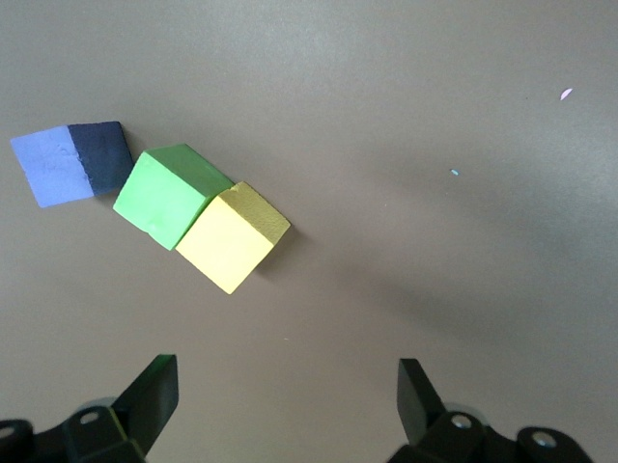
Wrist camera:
Question: Which side would I find the blue cube at (72, 163) on relative to my fingers, left or right?
Answer: left

Question: what in-plane offset gets the end effector aligned with the yellow block at (232, 237) in the wrist cam view
Report lengths in centimetres.
Answer: 5.3 to the left / 4.9 up

Question: I need the approach-axis distance from the fingertips to the yellow block at (232, 237). Report lengths in centimetres. Digits only.
Answer: 13.5

Question: Which way must you shift to be aligned with the green cube at (170, 193): left or right?
Answer: left

Question: Is the green cube at (170, 193) higher or lower than the gripper's aim point in the wrist camera, and by what distance, in centimetres?
Answer: 8.4 up

Question: Along the approach axis only, how far from the fingertips to the green cube at (170, 193), in centimetres? Digits only.
Answer: 13.5

Question: State the up/down offset of the blue cube at (72, 163) from the gripper's pointing line in the gripper's own frame. Report lengths in centimetres.
Answer: 10.8 up

